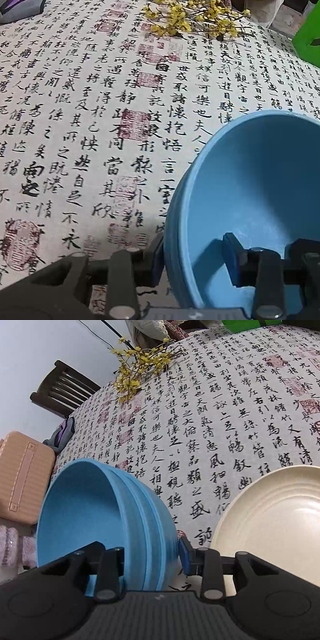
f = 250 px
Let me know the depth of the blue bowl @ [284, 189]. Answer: 6.8in
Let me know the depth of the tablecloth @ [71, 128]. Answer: 12.2in
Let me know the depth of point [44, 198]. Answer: 10.2in
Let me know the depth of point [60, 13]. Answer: 18.3in
